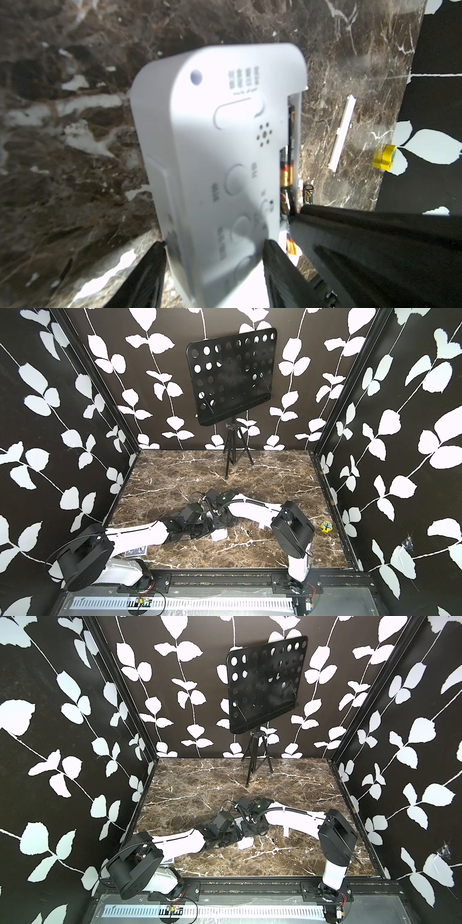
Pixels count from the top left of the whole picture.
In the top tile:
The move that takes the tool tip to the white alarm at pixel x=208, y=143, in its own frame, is 1 mm left, 60 mm up and 7 mm back.
